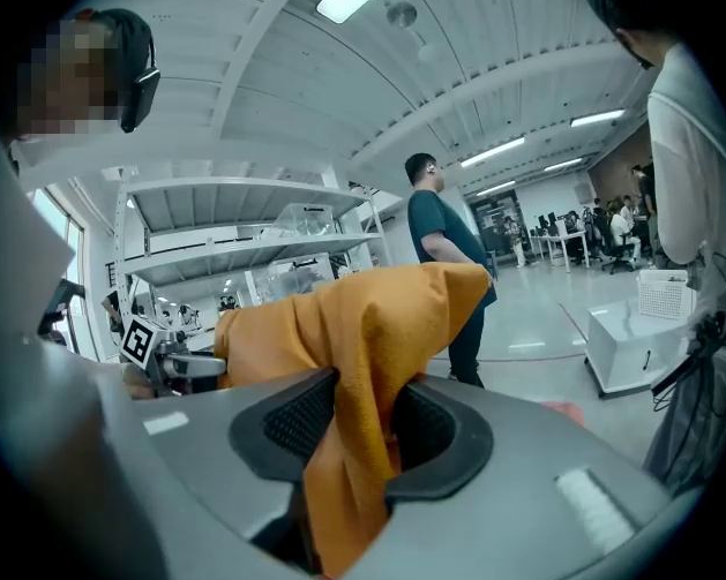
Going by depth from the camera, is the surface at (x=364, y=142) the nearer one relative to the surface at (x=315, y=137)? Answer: No
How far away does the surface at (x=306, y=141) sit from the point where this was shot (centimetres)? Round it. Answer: 178 cm
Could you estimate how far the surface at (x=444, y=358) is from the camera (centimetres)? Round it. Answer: 177 cm
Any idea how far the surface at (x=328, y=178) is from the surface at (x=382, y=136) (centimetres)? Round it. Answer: 102 cm
